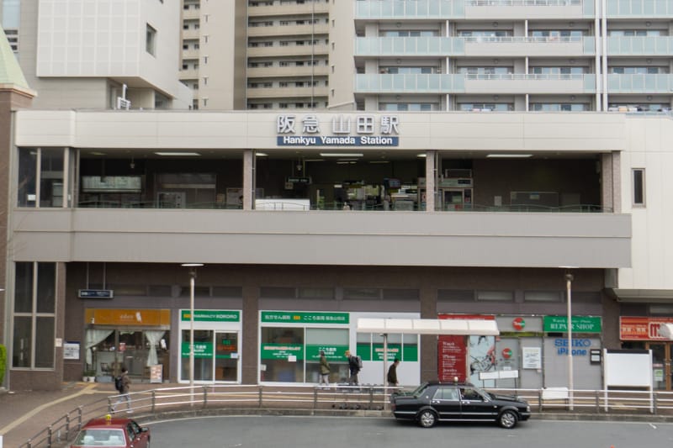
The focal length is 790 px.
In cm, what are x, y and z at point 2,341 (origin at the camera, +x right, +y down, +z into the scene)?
(-1198, 422, 2819)

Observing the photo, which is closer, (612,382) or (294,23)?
(612,382)

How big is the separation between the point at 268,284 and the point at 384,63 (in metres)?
30.0

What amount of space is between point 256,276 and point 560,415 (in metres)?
12.2

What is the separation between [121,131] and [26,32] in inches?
321

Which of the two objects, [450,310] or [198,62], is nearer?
[450,310]

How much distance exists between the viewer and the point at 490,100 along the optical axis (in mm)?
55281

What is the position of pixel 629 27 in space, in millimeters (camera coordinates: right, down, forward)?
(20917, -14045, 56156)

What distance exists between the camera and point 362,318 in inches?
1147

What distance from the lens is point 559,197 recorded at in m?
32.0

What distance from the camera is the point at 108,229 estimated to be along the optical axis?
29.1 m

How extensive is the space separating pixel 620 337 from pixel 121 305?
61.3ft

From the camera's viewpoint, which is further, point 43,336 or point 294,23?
point 294,23

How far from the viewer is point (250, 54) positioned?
2987 inches

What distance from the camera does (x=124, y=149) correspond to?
97.2ft

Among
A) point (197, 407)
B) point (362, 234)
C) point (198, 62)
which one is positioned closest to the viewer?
point (197, 407)

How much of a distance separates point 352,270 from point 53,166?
11.7 meters

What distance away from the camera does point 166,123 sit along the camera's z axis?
29234 mm

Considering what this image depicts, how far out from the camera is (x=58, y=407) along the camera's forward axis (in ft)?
80.5

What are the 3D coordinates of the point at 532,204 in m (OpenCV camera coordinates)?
(7.91, -0.78, 31.84)

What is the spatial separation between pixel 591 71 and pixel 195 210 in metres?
36.8

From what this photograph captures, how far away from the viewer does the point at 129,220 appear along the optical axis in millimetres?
29125

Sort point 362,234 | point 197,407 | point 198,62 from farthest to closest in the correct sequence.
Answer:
point 198,62 > point 362,234 > point 197,407
